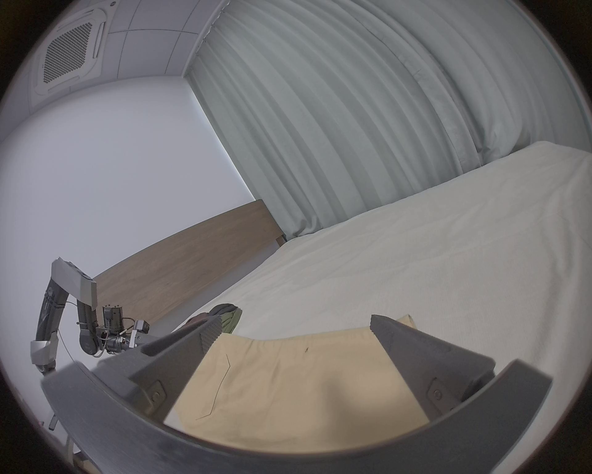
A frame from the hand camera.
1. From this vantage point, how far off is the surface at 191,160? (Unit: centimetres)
113
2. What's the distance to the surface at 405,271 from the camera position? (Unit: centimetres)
28
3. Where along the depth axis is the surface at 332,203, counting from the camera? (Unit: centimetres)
111
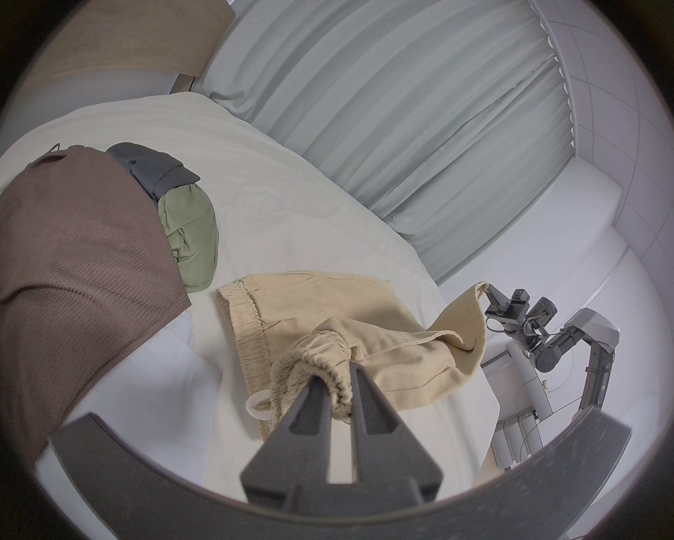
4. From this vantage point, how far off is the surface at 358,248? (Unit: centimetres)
58
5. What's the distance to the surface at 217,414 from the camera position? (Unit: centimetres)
11
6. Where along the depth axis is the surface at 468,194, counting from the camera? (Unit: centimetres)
124
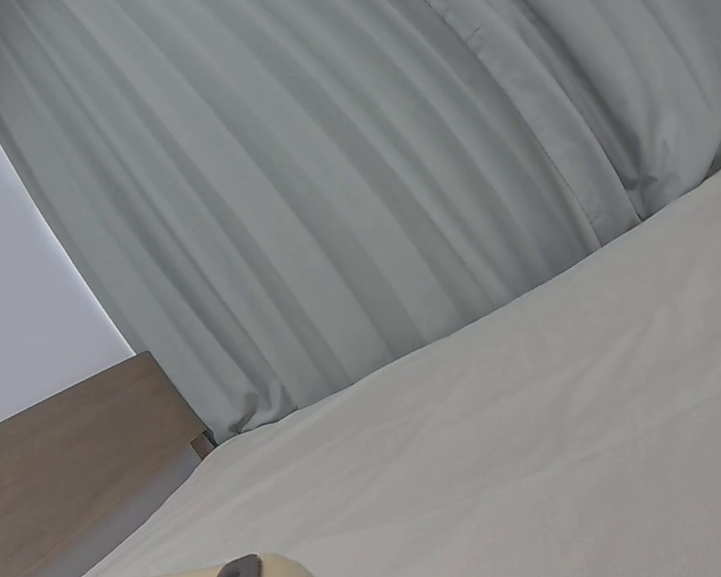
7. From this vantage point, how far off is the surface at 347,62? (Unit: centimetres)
95
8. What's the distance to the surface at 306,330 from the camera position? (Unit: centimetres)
116
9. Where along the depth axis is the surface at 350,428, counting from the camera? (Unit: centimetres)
75
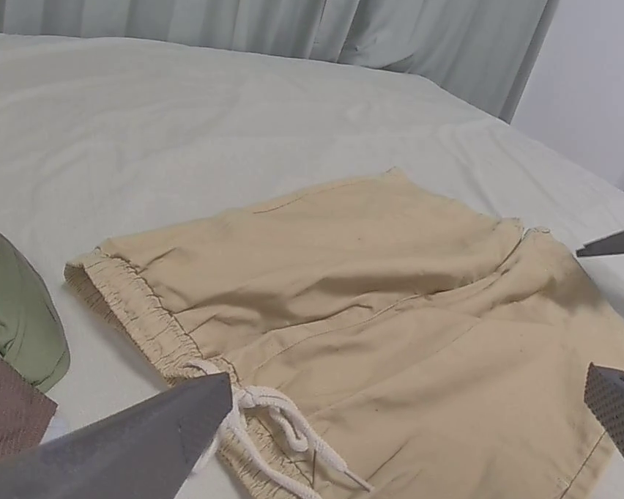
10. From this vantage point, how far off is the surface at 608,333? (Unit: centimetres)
36
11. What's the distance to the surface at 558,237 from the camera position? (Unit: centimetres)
52
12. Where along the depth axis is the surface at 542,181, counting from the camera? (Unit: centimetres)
75
